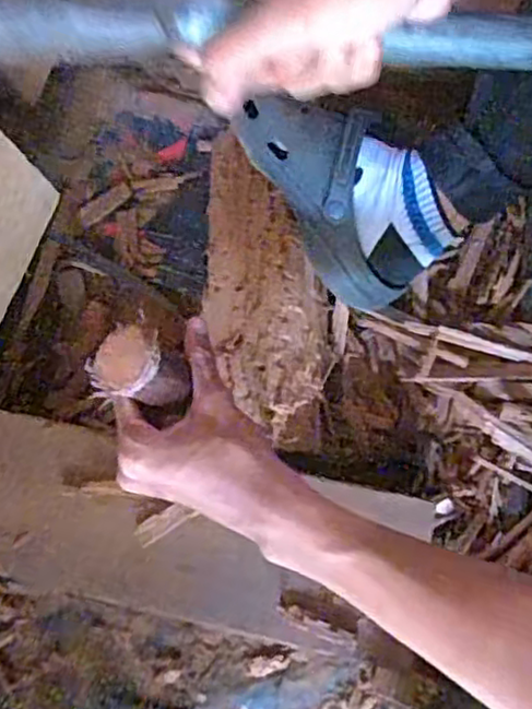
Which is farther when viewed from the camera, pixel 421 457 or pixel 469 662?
pixel 421 457

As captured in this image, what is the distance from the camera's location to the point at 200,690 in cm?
62.8

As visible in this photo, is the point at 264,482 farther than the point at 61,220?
No

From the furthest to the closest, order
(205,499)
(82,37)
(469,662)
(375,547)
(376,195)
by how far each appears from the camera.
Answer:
(376,195), (205,499), (375,547), (469,662), (82,37)

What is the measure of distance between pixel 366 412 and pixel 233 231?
0.671 ft

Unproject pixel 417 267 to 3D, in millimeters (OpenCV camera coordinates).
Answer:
(134, -80, 621)

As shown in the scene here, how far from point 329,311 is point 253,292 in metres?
0.075

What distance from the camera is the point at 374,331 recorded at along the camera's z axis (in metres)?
0.669

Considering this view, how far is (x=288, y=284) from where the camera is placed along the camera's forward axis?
63.9 centimetres

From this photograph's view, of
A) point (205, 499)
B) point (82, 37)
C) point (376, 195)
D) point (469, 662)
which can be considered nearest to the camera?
point (82, 37)

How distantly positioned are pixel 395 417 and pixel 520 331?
5.22 inches

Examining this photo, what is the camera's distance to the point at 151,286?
2.370ft

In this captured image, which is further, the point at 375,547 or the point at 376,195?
the point at 376,195

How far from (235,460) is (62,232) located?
1.290 feet

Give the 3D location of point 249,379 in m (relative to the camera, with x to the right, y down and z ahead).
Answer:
(-0.013, 0.016, 0.621)

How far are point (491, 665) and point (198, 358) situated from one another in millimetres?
237

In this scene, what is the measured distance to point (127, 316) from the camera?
0.717 meters

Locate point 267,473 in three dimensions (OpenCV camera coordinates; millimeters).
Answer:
(2, 66, 449)

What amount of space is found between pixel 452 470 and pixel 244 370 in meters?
0.192

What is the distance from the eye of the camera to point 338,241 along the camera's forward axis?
23.99 inches

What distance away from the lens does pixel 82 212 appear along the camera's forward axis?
0.744 meters

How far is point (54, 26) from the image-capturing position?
251mm

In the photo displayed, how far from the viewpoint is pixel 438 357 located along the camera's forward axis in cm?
63.3
